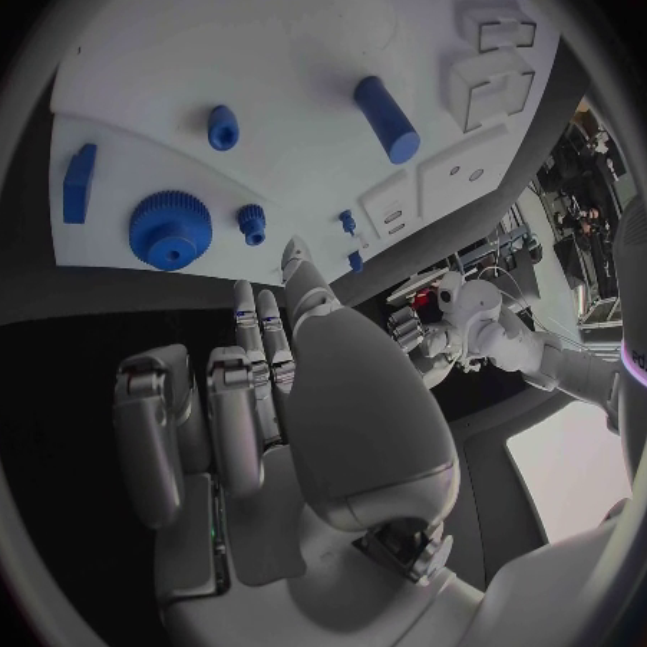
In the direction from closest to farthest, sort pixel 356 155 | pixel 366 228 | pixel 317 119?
1. pixel 317 119
2. pixel 356 155
3. pixel 366 228

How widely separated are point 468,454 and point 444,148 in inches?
114.10

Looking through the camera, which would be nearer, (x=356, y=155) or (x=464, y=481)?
(x=356, y=155)

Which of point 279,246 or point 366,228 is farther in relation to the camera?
point 366,228

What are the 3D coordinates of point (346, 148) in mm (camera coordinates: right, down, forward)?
(15, -91, 106)

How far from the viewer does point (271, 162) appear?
0.094 m

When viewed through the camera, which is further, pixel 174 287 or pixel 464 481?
pixel 464 481

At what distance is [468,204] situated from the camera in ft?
0.878

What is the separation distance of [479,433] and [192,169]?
341.6cm

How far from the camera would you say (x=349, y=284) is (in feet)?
1.546

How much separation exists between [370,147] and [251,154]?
0.270 feet

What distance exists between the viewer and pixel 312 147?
0.095 metres

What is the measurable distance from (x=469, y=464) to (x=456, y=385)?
1.288 m

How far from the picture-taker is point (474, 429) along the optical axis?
89.83 inches

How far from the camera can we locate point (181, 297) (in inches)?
8.08

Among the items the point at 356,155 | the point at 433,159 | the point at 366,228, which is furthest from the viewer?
the point at 366,228

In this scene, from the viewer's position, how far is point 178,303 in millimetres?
215

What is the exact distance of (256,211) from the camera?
133mm

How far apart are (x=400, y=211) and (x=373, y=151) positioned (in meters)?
0.106

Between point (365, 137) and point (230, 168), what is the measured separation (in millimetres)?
84

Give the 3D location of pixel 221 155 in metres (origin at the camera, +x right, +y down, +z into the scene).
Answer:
(-0.051, -0.069, 0.075)

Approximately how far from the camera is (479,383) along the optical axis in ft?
8.652

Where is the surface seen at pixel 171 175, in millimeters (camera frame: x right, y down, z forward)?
(-87, -69, 77)
